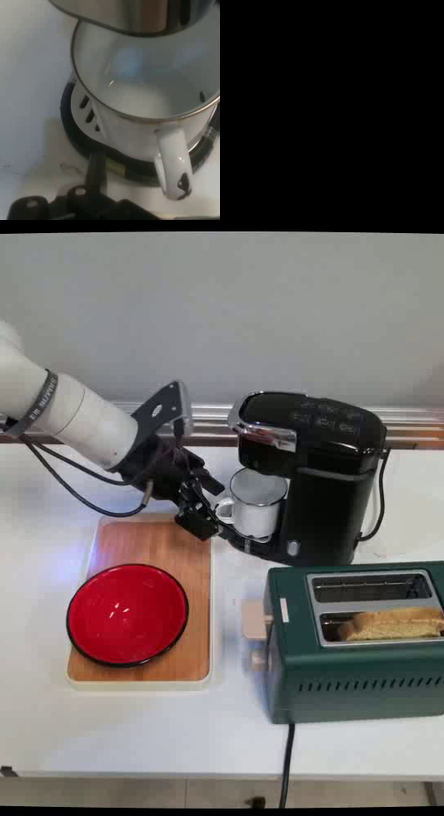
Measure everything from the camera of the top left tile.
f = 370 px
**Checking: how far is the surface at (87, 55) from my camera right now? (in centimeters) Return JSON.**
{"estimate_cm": 21.2}

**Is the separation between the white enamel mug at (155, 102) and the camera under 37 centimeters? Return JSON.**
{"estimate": true}

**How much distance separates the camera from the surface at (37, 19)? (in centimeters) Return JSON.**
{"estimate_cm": 32.4}

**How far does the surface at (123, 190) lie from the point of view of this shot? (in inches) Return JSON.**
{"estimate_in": 10.1}

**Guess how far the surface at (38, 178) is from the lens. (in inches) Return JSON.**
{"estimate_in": 10.4}

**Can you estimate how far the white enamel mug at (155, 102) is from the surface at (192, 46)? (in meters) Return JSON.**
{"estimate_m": 0.054}

